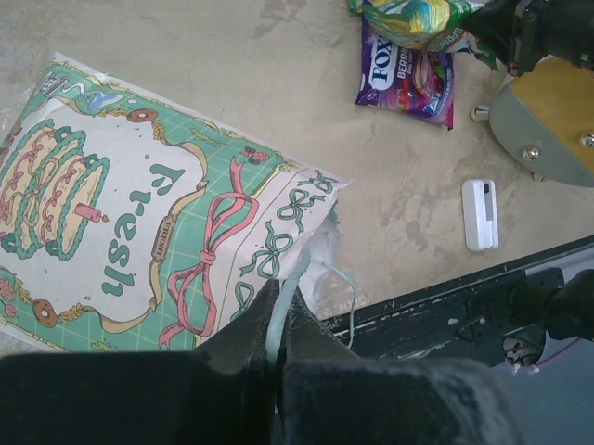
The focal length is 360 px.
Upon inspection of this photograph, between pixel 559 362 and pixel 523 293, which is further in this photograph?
pixel 559 362

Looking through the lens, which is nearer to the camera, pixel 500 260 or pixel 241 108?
pixel 241 108

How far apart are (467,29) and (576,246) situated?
0.442 metres

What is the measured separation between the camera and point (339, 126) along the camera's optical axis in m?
0.475

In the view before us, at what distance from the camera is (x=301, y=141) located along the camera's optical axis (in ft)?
1.501

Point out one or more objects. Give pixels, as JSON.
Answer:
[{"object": "paper bag", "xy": [139, 213]}]

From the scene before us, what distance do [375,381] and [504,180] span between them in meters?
0.624

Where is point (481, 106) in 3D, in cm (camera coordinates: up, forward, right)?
(17.9, 53.4, 26.8)

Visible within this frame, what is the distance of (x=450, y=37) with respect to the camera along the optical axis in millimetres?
412

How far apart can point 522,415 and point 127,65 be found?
0.724 m

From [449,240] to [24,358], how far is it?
0.550m

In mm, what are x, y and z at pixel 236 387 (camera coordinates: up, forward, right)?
(-21, 45, -8)

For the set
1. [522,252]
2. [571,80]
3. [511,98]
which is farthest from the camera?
[522,252]

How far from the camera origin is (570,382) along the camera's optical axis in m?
0.582

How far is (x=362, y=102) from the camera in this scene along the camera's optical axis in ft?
1.538

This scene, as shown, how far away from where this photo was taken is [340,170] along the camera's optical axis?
0.474 metres

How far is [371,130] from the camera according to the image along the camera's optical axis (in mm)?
491

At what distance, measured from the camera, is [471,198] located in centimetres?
51.8
